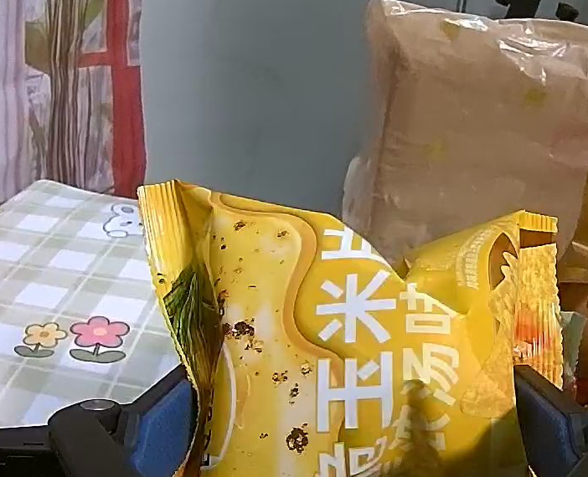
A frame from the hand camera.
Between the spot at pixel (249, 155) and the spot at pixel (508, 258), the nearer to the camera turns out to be the spot at pixel (508, 258).
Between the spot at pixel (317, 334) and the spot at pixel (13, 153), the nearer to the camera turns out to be the spot at pixel (317, 334).
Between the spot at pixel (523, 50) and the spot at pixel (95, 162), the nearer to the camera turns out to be the spot at pixel (523, 50).
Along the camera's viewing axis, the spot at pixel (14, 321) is 40.8 centimeters out.
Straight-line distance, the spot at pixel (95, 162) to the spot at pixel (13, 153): 18.5 centimeters.
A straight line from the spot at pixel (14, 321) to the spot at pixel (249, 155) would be 110.0 centimeters long.
